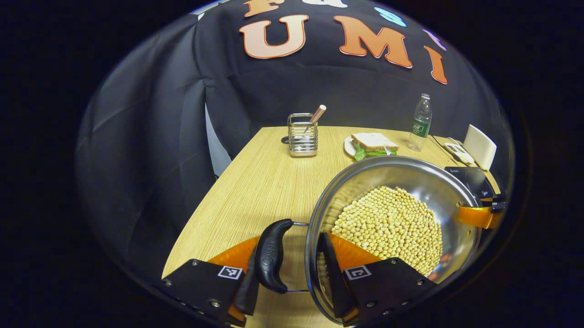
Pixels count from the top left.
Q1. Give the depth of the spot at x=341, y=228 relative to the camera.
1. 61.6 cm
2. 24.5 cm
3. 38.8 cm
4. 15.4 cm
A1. 4.

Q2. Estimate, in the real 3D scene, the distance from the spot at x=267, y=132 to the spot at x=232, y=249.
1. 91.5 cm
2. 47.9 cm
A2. 2.

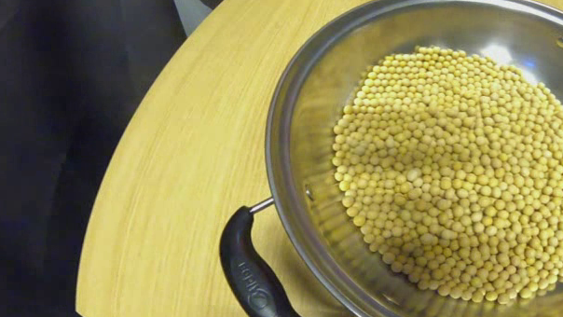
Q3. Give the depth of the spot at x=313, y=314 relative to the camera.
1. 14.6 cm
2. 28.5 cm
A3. 1.

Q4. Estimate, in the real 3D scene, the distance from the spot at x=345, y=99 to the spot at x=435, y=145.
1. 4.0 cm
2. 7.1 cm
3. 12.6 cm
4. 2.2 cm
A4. 2.

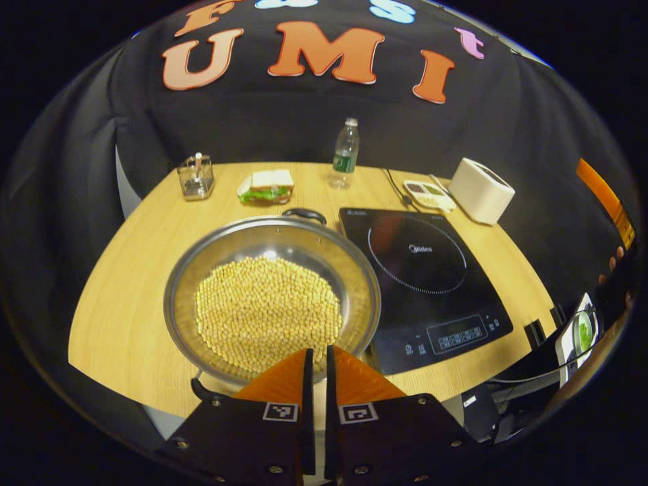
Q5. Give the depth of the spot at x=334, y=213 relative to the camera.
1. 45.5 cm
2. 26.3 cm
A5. 1.

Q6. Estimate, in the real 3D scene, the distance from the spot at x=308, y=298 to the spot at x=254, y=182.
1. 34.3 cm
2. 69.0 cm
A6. 1.

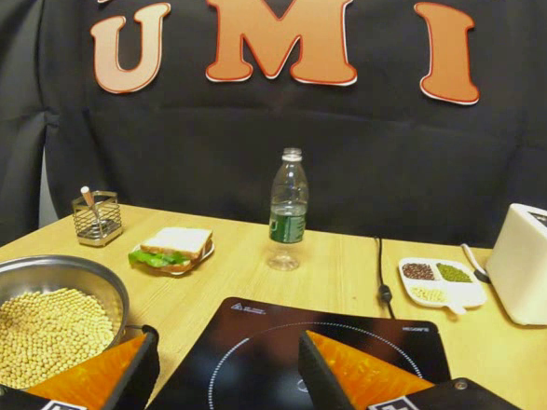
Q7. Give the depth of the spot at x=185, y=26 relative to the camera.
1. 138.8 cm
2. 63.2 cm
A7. 2.

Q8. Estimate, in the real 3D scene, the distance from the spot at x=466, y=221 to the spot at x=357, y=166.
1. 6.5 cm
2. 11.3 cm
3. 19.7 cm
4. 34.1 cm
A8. 4.

